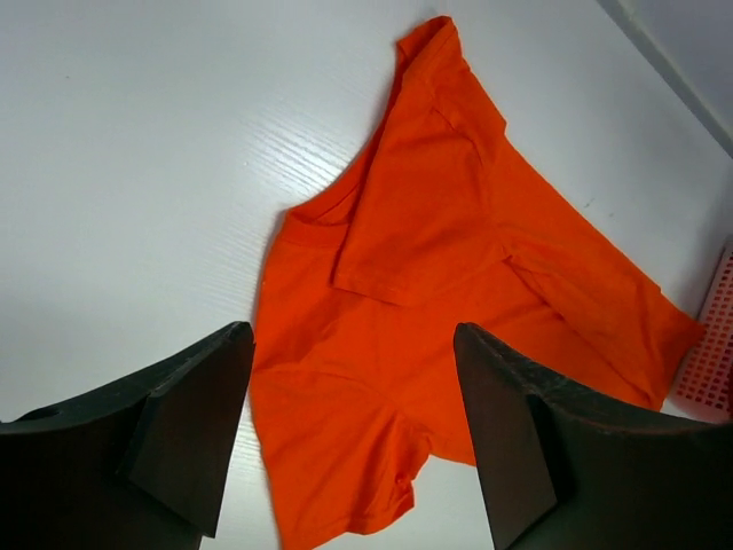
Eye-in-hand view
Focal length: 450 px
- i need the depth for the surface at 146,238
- I'd estimate 32.1cm.
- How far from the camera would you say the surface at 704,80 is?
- It's about 56.7cm away.
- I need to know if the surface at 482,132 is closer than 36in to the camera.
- Yes.
